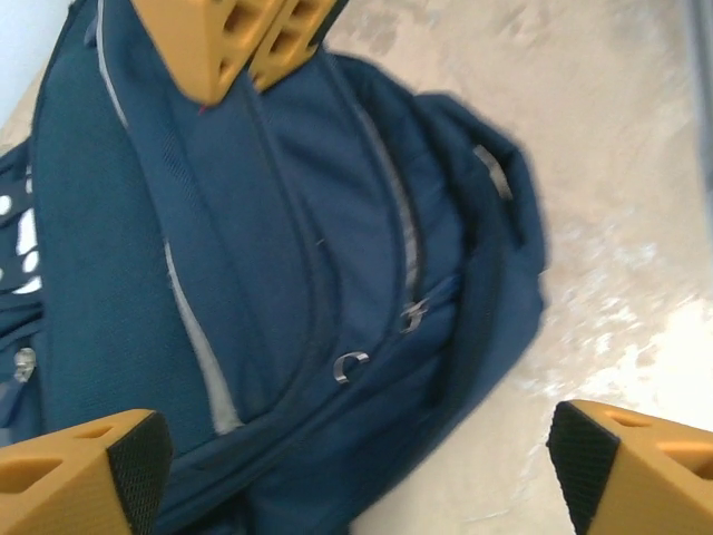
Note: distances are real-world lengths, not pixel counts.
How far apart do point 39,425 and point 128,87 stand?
195 millimetres

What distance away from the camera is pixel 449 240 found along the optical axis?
0.227m

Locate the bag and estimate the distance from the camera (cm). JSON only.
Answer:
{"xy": [279, 279], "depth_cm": 14.4}

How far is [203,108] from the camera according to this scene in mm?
146

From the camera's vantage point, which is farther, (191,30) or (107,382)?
(107,382)

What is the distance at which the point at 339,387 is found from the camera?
0.570 feet

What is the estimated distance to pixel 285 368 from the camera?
0.489 feet

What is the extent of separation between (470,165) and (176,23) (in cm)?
16.4

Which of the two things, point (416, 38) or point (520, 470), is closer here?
point (520, 470)

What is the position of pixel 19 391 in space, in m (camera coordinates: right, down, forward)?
(-0.192, 0.073, 0.248)

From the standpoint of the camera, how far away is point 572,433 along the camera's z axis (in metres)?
0.087

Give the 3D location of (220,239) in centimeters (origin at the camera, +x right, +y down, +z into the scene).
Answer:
(-4.6, -0.9, 15.2)

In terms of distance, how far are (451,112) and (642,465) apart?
8.98 inches

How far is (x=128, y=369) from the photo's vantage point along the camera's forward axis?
0.190 m

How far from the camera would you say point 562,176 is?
0.301 meters

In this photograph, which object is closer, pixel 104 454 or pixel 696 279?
pixel 104 454

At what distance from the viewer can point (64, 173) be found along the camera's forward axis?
0.214 meters

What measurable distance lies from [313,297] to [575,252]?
206 mm
